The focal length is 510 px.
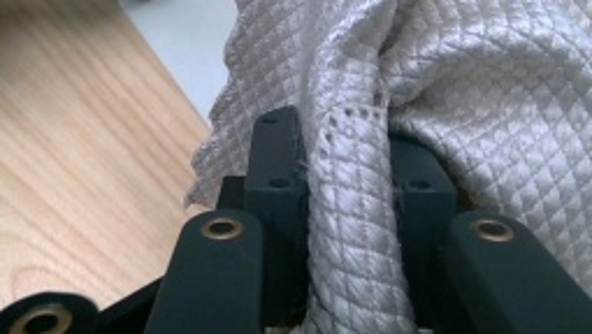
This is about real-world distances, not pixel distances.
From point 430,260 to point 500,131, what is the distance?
1.10 inches

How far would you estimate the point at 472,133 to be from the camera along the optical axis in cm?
8.9

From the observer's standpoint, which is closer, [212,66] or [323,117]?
[323,117]

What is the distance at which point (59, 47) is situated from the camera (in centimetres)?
18.4

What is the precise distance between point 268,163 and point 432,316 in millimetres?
35

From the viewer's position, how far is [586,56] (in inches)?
3.25

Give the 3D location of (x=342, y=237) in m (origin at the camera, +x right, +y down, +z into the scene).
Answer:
(0.007, 0.010, 0.076)

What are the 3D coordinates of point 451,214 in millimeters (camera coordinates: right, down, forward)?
(23, 7, 76)

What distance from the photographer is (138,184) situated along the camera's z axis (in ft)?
0.510

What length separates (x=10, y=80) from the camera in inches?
6.98

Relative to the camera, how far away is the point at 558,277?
0.063 m

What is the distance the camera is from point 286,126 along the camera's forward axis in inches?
3.80

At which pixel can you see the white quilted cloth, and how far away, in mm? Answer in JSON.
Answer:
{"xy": [518, 52], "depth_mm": 84}

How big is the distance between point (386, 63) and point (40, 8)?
0.163 m

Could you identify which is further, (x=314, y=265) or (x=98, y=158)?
(x=98, y=158)

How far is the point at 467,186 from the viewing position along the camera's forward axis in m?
0.088

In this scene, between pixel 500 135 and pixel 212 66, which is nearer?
pixel 500 135

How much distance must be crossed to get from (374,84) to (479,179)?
2.4 centimetres
